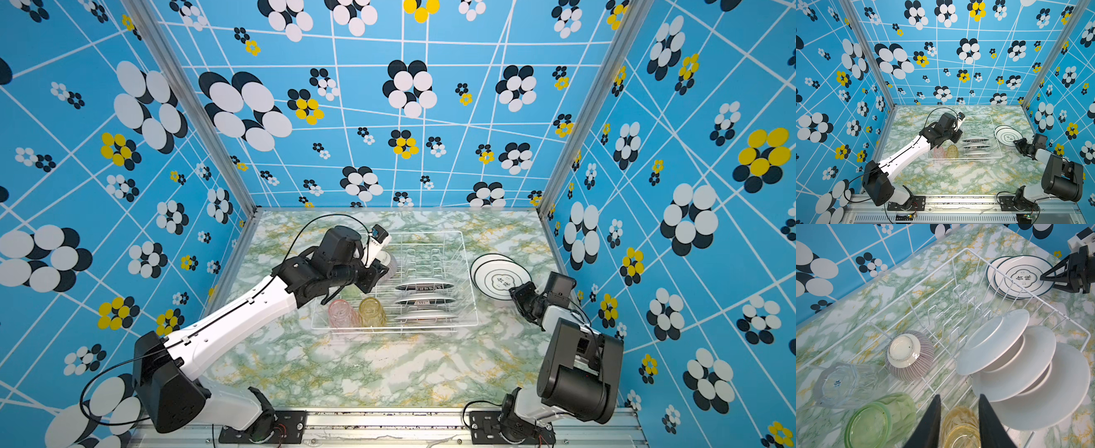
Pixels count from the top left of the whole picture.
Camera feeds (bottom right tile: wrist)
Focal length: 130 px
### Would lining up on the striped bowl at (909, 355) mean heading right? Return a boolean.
false

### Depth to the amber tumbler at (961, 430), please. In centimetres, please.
roughly 18.3 centimetres

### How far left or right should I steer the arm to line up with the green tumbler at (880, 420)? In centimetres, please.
left by 11.4 centimetres

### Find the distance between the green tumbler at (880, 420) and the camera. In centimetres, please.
roughly 18.4 centimetres

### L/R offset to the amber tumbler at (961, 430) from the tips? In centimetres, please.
right by 0.4 centimetres

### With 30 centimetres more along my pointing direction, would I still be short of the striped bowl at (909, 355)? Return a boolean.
false

